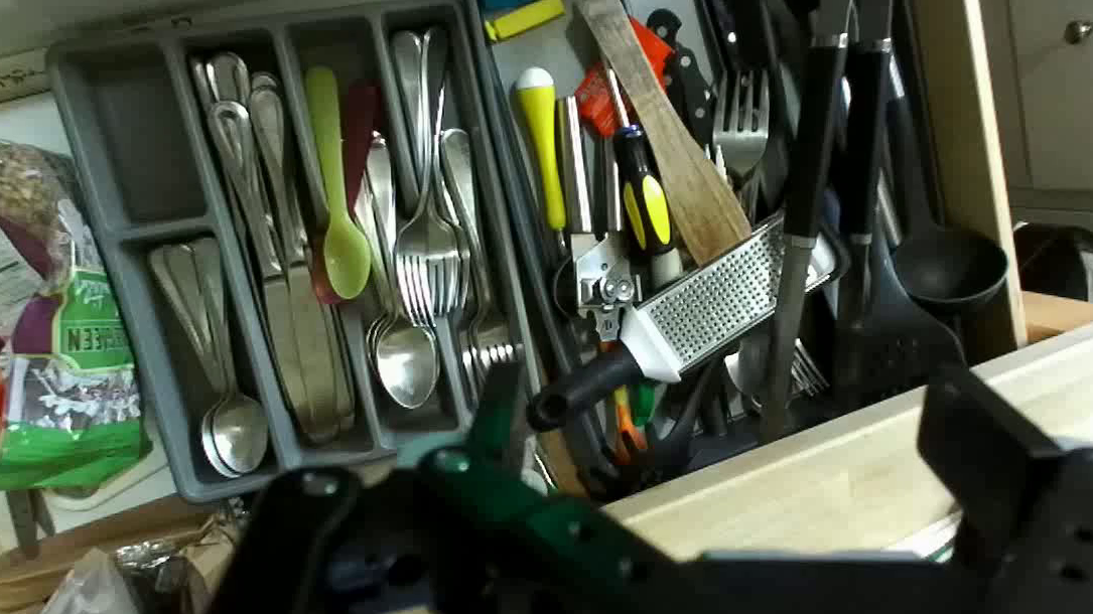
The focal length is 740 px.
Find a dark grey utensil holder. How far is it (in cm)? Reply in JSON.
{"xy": [136, 141], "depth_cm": 49.3}
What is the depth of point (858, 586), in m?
0.091
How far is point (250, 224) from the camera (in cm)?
50.4
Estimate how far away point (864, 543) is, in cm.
46.5
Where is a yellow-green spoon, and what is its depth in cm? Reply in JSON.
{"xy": [345, 253], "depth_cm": 51.5}
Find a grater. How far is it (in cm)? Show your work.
Location: (715, 296)
Endpoints: (634, 358), (780, 262)
Size in pixels = √((780 − 634)² + (358 − 262)²) = 175 px
Actual size ≈ 13.3 cm
Distance = focal length × actual size / size in pixels = 740 × 13.3 / 175 = 56.2 cm
